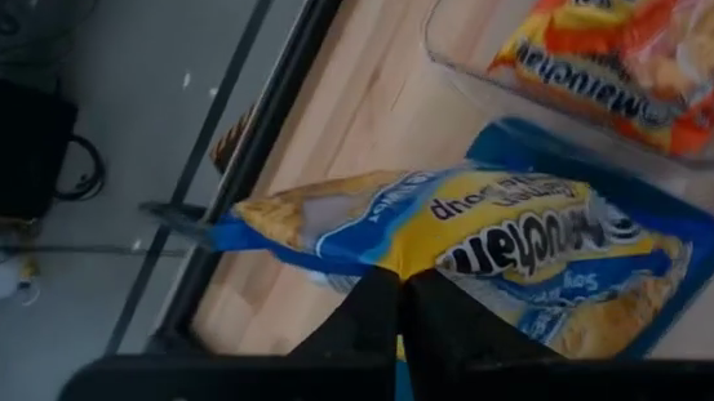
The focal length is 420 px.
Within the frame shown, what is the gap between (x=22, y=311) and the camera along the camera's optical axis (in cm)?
204.7

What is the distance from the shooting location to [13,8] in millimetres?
2068

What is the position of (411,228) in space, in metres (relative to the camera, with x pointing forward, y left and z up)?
(0.107, -0.014, -0.007)

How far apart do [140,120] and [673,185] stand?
1.956 metres

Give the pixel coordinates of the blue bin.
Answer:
(699, 246)

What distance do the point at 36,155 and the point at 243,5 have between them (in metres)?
1.154

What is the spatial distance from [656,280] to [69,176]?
7.699ft

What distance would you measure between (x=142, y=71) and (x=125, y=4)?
0.382 meters

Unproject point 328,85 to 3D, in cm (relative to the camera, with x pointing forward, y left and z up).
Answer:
(36.5, 2.4, 10.0)

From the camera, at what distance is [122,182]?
1813 millimetres

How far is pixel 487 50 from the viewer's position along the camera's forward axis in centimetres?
30.4

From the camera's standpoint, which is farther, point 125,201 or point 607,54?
point 125,201

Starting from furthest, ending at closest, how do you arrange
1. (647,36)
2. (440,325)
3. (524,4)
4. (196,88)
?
(196,88) → (524,4) → (647,36) → (440,325)

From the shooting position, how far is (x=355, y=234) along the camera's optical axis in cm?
10.9

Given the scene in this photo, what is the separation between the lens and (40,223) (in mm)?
2068

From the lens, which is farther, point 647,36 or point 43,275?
point 43,275

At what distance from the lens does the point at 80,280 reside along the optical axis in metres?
1.868

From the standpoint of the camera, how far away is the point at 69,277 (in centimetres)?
190.5
